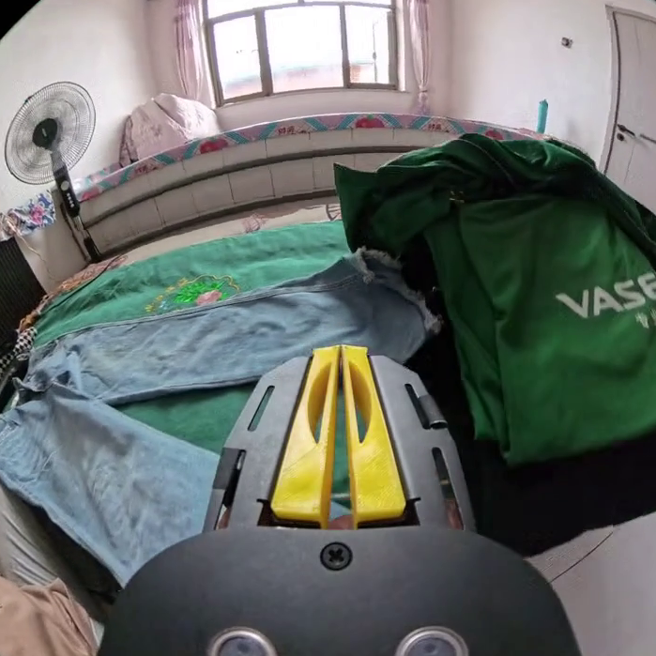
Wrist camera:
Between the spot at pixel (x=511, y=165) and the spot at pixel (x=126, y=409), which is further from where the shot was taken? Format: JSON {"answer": "spot at pixel (x=126, y=409)"}
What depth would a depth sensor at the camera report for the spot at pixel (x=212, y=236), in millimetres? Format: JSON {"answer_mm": 981}
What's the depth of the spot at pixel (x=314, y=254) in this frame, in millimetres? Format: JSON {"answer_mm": 732}
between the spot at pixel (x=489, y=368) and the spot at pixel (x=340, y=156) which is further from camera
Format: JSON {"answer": "spot at pixel (x=340, y=156)"}
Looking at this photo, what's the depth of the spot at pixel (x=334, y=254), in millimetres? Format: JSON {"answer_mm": 723}
